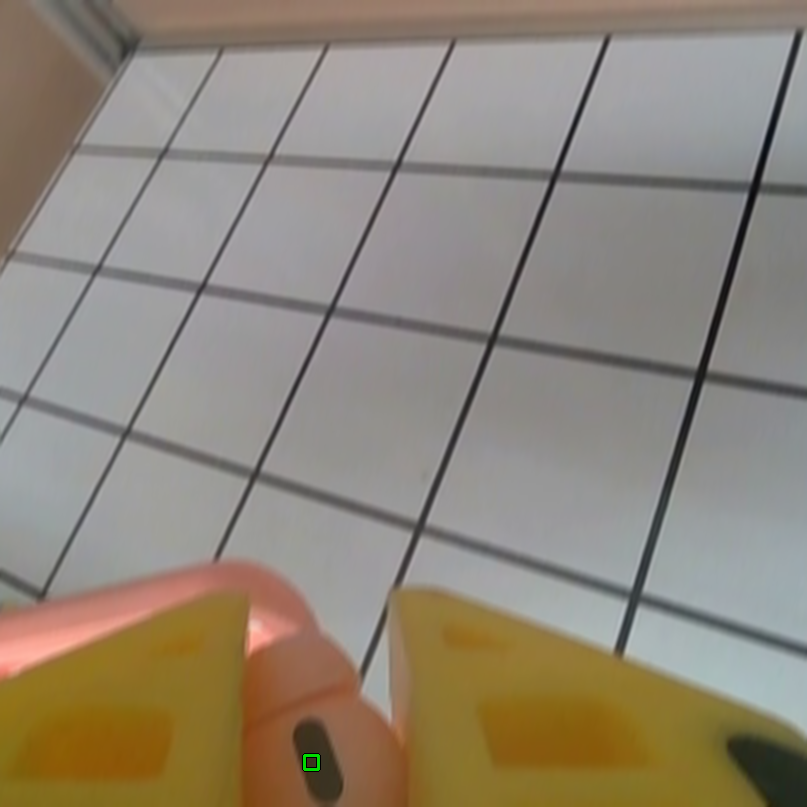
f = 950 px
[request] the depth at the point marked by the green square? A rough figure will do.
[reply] It's 8 centimetres away.
